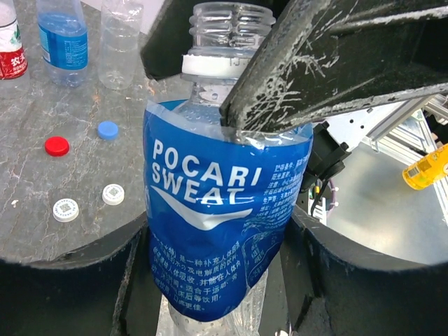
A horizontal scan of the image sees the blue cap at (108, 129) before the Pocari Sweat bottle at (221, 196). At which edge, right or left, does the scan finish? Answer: Right
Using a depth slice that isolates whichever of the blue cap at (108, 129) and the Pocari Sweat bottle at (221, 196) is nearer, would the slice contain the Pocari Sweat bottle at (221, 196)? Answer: Yes
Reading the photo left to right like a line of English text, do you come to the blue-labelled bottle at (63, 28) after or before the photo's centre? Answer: Before
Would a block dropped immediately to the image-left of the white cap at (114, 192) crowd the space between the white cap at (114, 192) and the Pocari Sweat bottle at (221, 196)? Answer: No
